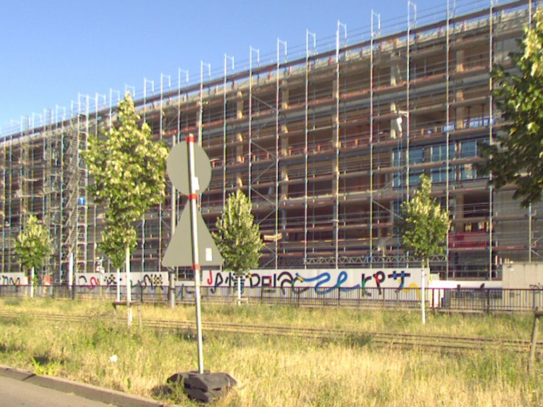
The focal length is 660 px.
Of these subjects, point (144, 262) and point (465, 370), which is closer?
point (465, 370)

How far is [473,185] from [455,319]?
23577mm

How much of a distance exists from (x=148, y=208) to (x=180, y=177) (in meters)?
8.92

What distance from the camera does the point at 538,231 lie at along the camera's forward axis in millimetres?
44180

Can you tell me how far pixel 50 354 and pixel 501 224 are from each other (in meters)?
40.2

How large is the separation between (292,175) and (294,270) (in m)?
17.7

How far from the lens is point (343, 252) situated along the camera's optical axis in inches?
2031

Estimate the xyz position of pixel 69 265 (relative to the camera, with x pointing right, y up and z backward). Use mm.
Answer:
(-22257, -6654, -72155)

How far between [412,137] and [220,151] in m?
27.4

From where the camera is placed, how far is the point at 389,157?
55.2 metres

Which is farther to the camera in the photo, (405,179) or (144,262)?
(144,262)

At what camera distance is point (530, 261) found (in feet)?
146

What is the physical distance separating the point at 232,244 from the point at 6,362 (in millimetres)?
22770

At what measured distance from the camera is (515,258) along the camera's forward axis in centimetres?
4494

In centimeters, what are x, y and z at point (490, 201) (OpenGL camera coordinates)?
(1742, 13, -5313)

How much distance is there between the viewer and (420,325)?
23.3 m

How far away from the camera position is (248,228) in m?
33.5

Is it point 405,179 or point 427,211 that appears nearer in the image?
point 427,211

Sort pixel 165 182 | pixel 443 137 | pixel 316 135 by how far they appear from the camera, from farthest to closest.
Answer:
1. pixel 316 135
2. pixel 443 137
3. pixel 165 182

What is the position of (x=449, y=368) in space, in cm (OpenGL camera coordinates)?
(260, -234, -947)

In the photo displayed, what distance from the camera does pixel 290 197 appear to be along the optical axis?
224 ft

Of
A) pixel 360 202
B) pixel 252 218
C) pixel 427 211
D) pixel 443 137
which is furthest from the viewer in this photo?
pixel 360 202

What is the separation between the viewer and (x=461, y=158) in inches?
1831
